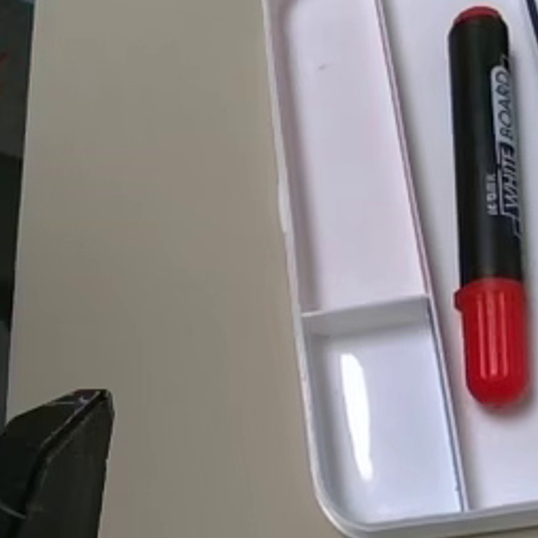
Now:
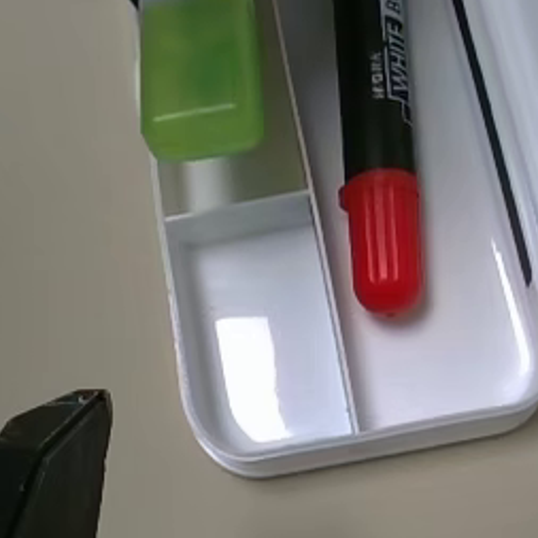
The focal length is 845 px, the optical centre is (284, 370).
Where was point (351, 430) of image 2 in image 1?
[460, 508]
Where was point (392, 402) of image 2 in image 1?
[497, 485]
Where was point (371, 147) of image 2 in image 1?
[483, 257]
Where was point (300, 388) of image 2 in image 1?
[415, 468]
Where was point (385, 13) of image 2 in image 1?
[499, 139]
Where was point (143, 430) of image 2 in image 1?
[274, 499]
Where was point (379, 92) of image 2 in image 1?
[493, 209]
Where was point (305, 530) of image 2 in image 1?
out of view
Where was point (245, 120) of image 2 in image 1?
moved
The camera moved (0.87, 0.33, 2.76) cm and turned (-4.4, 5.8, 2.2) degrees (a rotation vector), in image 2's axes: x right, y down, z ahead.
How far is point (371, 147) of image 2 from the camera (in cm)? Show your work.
Same point in image 1: (483, 257)
Lens distortion: small
Without the rotation = (483, 257) rotated by (4.4, -5.8, -2.2) degrees = (391, 187)
Parallax in y = 187 - 147 = 40 px
Pixels from centre = 187 - 370 = -183 px
Depth = (focal length × move down - pixels from centre × move ahead) / parallax = (845 × 0.33 - (-183) × 2.76) / 40 = (278.85 - (-505.08)) / 40 = 783.93 / 40 = 19.6 cm
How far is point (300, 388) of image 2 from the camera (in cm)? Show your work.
Same point in image 1: (415, 468)
Lens distortion: small
Without the rotation = (415, 468) rotated by (4.4, -5.8, -2.2) degrees = (330, 399)
Parallax in x = 330 - 300 = 30 px
Pixels from centre = 330 - 284 = 46 px
Depth = (focal length × move right - pixels from centre × move ahead) / parallax = (845 × 0.87 - 46 × 2.76) / 30 = (735.15 - 126.96) / 30 = 608.19 / 30 = 20.3 cm
